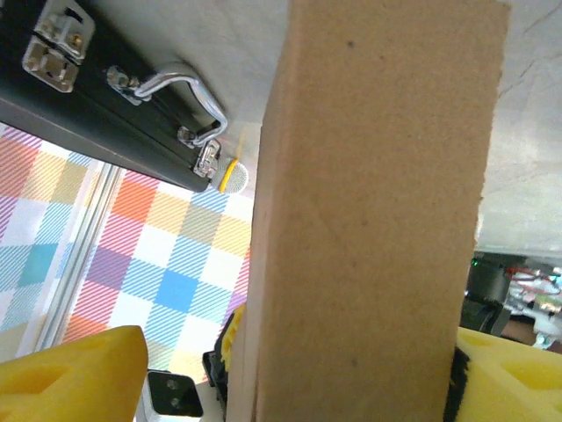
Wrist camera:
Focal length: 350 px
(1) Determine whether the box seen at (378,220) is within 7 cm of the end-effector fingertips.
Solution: Yes.
